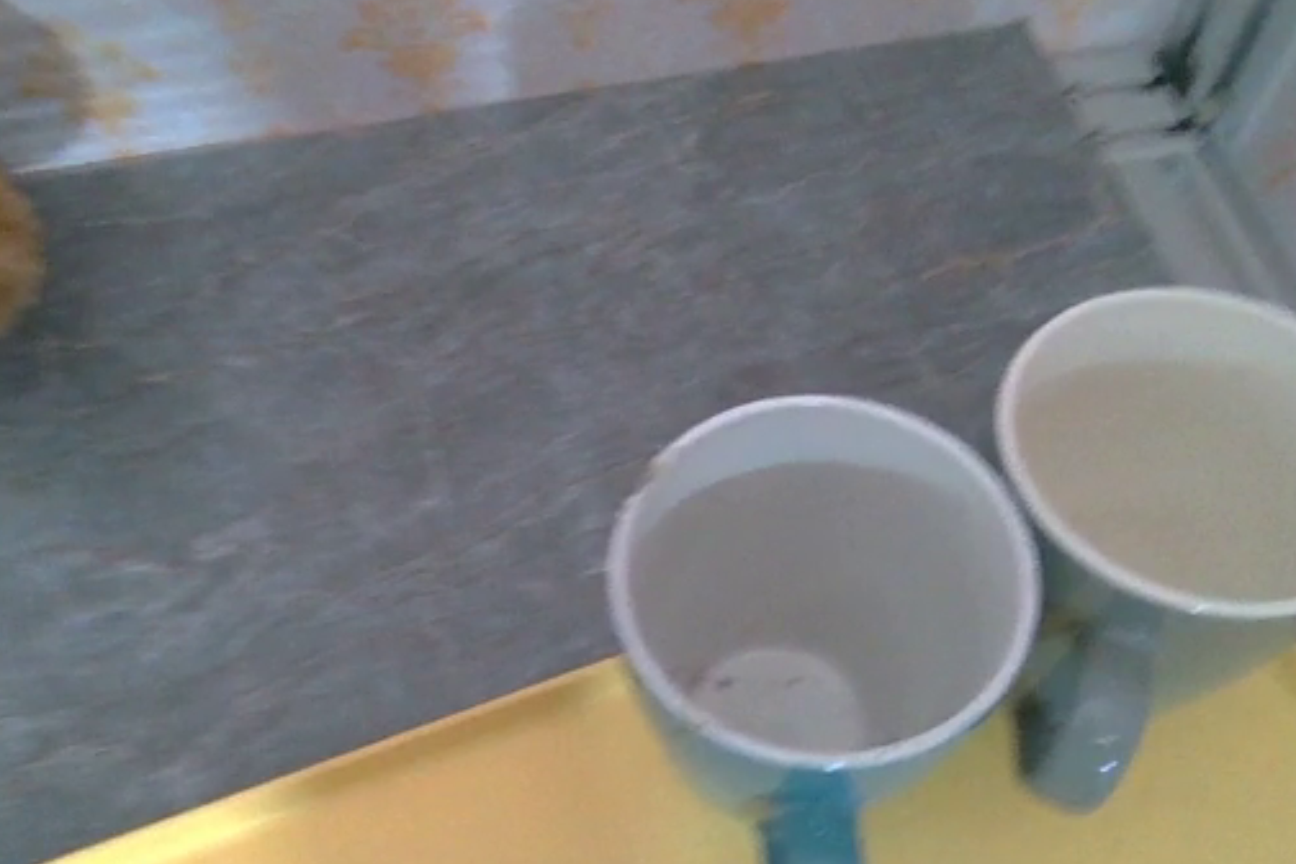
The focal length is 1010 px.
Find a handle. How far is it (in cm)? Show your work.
Position in the image: (1081, 723)
Edges: (1041, 793), (1143, 605)
Size in the image = √((1143 - 1041)² + (793 - 605)²) = 214 px
Actual size ≈ 4.3 cm
Depth = focal length × actual size / size in the image = 1010 × 4.3 / 214 = 20.3 cm
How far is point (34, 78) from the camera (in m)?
0.43
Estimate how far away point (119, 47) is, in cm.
41.9
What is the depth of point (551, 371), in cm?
36.8
